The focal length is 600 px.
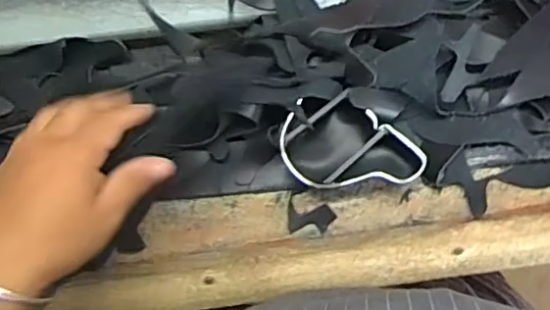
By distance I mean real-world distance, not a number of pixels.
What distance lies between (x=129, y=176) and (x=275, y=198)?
0.160m

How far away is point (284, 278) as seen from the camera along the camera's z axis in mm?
473

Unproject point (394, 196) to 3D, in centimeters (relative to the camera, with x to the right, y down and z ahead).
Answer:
(10.3, 3.6, 50.5)

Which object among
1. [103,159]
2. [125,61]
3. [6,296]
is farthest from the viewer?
[125,61]

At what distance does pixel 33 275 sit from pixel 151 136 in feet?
0.659

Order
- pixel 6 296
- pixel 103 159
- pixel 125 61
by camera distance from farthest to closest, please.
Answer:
pixel 125 61
pixel 103 159
pixel 6 296

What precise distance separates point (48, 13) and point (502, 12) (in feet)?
1.263

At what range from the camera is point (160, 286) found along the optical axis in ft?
1.601

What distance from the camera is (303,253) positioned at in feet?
1.584

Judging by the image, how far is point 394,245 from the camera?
0.479m

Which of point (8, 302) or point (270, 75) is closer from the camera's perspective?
point (8, 302)

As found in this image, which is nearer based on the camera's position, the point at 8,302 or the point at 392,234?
the point at 8,302

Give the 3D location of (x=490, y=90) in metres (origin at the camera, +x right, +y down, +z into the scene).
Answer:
(0.184, -0.055, 0.497)

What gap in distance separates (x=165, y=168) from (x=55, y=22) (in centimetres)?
19.5

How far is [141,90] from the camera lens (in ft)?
1.690

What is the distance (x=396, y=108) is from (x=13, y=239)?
0.981 ft

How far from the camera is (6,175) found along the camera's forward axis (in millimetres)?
374

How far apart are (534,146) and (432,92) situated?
3.92 inches

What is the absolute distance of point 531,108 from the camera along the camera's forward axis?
0.486m

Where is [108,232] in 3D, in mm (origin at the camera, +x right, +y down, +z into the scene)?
(-102, 48, 376)

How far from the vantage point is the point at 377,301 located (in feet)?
1.065

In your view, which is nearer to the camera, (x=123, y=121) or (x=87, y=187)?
(x=87, y=187)

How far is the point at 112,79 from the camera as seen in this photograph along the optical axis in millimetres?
528
